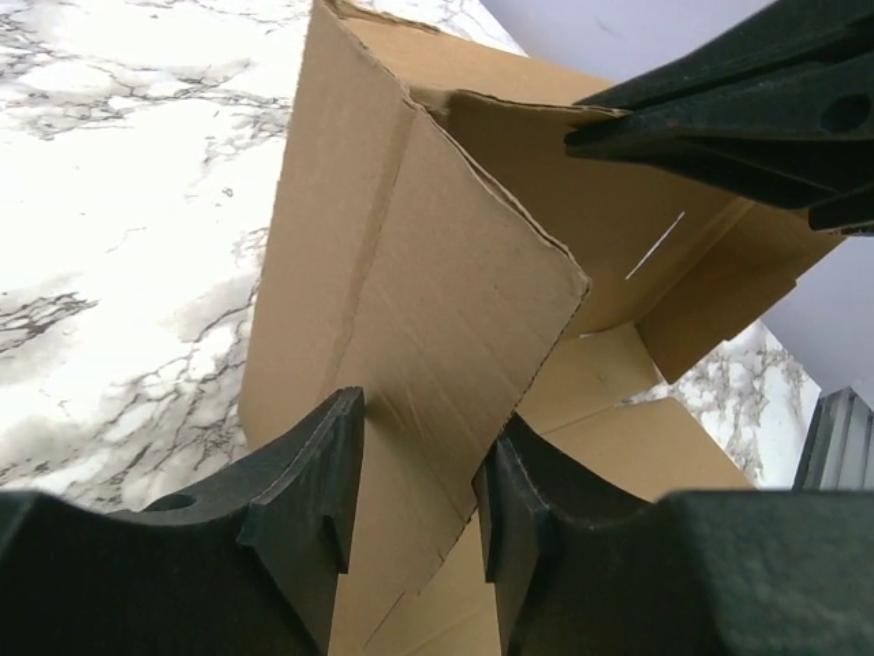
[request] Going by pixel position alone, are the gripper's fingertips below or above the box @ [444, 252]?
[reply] The gripper's fingertips appear below the box @ [444, 252] in the photo.
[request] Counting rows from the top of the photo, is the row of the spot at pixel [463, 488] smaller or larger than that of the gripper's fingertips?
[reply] The row number is larger for the spot at pixel [463, 488].
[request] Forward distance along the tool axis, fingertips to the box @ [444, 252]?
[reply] Close to 0.2 inches.
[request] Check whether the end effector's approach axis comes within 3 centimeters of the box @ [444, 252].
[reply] no
